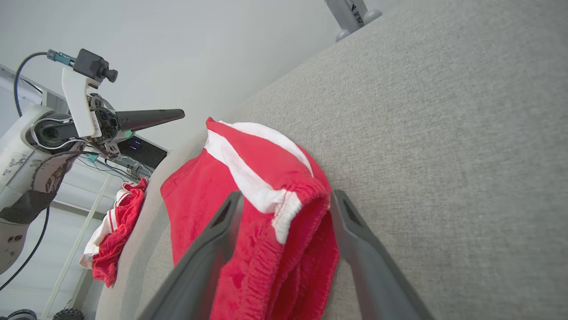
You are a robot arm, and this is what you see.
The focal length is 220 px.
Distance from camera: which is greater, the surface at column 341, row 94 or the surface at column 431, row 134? The surface at column 341, row 94
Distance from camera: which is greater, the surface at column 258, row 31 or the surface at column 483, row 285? The surface at column 258, row 31
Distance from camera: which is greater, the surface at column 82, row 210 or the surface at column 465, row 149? The surface at column 82, row 210
